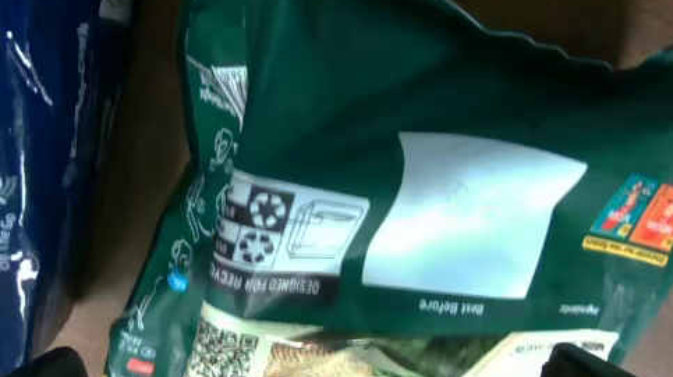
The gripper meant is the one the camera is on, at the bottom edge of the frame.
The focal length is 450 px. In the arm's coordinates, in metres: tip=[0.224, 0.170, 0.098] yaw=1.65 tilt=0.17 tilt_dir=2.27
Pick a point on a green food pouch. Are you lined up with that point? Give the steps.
Green food pouch: at (454, 191)
Where the gripper would land: (311, 324)
Error right in the picture ≈ 0.038 m
Error up in the picture ≈ 0.030 m
Picture right, in the arm's axes = (cos(yaw), sin(yaw)) = (cos(1.65), sin(1.65)) = (-0.079, 0.997)
Picture up, in the arm's axes = (-sin(yaw), cos(yaw)) = (-0.997, -0.079)
Move = error right × picture right + error up × picture up = 0.038 × (-0.079, 0.997) + 0.030 × (-0.997, -0.079) = (-0.033, 0.036) m
New position = tip + move = (0.224, 0.170) + (-0.033, 0.036) = (0.191, 0.206) m
Length of the move = √((-0.033)² + 0.036²) = 0.049 m
Lined up (within 0.02 m)? 0.049 ≥ 0.02, so no
